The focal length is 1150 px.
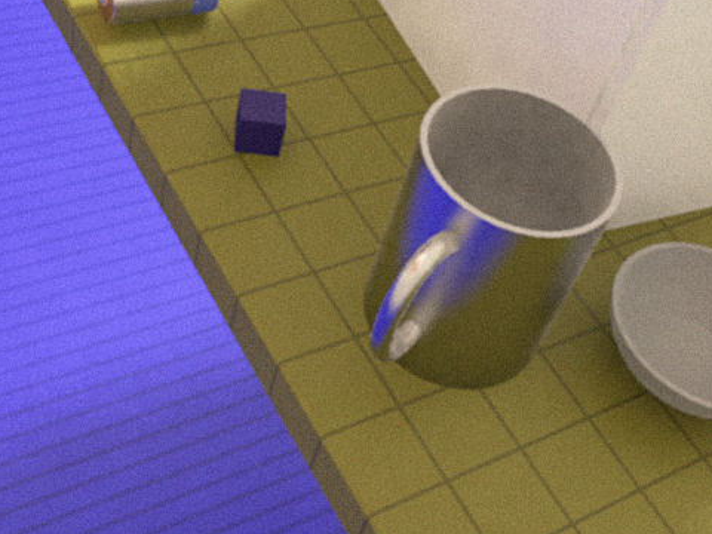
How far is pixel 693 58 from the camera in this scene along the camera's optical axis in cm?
52.9

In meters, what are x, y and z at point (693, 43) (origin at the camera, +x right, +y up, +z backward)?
(0.157, 0.104, -0.520)

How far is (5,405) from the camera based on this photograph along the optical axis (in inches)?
49.31

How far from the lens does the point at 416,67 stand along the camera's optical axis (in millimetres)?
682

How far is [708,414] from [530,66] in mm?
196

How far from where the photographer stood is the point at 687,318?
1.942ft

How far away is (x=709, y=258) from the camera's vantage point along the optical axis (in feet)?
1.92

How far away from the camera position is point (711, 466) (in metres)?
0.54

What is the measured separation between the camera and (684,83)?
1.783 ft

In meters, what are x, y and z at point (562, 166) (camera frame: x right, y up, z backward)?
(0.096, 0.047, -0.527)

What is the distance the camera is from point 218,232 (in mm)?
568
